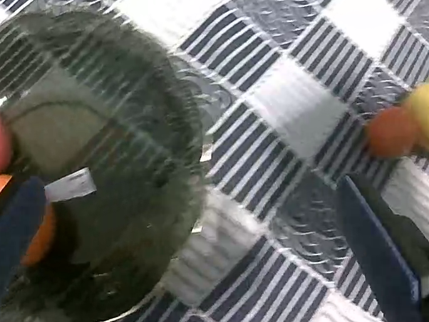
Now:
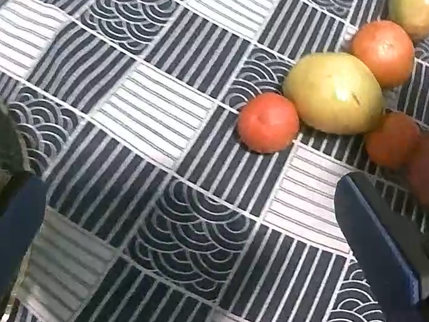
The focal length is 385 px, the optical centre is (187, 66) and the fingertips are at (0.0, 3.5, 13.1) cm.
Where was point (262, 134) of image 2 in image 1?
[384, 143]
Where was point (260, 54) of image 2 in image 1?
[380, 72]
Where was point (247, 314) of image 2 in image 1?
[354, 298]
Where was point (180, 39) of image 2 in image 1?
[318, 43]
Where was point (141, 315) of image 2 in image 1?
[274, 289]
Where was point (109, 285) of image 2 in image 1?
[251, 259]
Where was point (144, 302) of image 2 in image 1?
[278, 277]
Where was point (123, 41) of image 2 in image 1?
[271, 33]
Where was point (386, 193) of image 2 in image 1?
out of view
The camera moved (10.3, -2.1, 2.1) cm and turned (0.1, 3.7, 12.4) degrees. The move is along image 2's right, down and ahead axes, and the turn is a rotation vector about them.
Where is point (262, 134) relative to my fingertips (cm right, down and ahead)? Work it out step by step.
Match in image 1: (384, 143)
Lens distortion: too large to triangulate
Estimated depth: about 26.6 cm
Right of the camera: about 5.3 cm
Down from the camera: about 4.8 cm
Offset = (right, down, depth) - fingertips = (5.3, 4.8, 26.6) - (0.0, 3.5, 13.1) = (5.3, 1.3, 13.5) cm
Between the fingers? no
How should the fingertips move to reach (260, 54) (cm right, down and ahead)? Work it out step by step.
Match in image 1: (380, 72)
Lens distortion: too large to triangulate
Estimated depth: about 34.3 cm
Right of the camera = (x - centre x) * depth / focal length = (260 - 187) * 34.3 / 385 = 6.5 cm
Down from the camera = (y - centre y) * depth / focal length = (54 - 66) * 34.3 / 385 = -1.1 cm
Offset = (right, down, depth) - fingertips = (6.5, -1.1, 34.3) - (0.0, 3.5, 13.1) = (6.5, -4.6, 21.2) cm
Between the fingers? no
